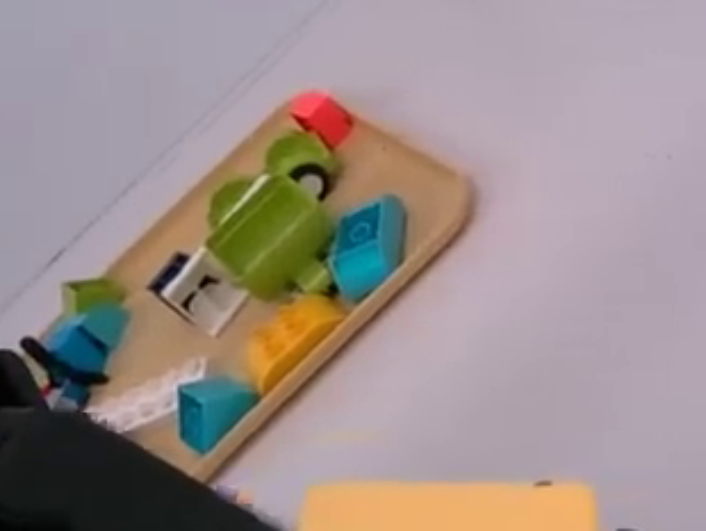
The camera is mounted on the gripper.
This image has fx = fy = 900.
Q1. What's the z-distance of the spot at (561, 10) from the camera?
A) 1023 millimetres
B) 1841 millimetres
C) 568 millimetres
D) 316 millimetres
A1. C

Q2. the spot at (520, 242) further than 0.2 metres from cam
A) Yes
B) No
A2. A

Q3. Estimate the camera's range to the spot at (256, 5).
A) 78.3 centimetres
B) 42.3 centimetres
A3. A

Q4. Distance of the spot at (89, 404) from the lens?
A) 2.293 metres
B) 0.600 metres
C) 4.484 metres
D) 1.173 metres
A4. B

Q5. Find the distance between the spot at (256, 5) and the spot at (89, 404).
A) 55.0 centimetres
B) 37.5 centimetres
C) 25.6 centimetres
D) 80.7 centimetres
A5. B

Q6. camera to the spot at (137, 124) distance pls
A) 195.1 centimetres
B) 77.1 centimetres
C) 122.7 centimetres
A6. B

